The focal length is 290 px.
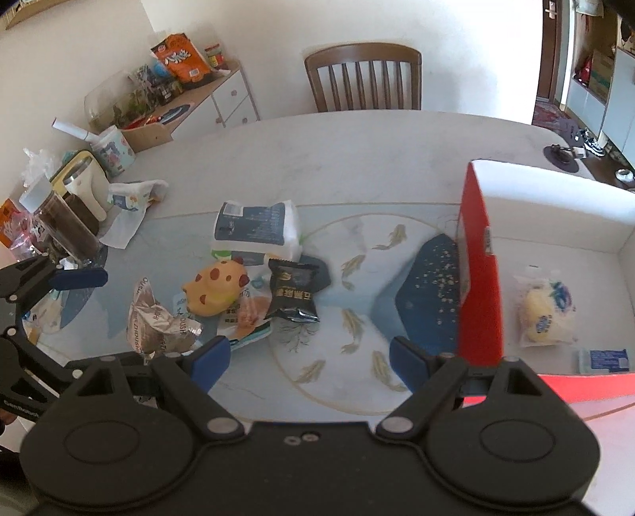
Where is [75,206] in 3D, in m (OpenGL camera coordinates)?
(-0.485, 0.135, -0.457)

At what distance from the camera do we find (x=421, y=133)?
470mm

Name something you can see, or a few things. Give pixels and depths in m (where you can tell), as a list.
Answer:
- red box (478, 270): 0.217 m
- small blue packet (605, 359)
- tissue pack (256, 230): 0.335 m
- wrapped yellow bun (548, 316): 0.203 m
- yellow spotted toy (216, 288): 0.283 m
- crumpled wrapper (131, 203): 0.460 m

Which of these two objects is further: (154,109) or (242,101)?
(242,101)

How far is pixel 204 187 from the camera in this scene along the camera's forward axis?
1.664 ft

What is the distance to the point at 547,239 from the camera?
28.4 centimetres

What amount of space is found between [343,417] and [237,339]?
13.3cm

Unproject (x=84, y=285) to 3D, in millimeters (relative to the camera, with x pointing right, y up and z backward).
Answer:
(-199, -12, -206)

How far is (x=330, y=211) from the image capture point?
398 millimetres

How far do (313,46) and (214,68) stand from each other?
40.3cm

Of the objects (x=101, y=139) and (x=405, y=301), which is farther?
(x=101, y=139)

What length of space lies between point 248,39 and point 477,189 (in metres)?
1.182

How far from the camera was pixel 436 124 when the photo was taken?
0.484m

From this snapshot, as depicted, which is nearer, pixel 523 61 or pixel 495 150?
pixel 495 150

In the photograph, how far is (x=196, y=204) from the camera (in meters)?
0.479

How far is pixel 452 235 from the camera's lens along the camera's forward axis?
33.3cm

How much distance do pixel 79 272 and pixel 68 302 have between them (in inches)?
13.73

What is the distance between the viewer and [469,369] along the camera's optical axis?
8.1 cm
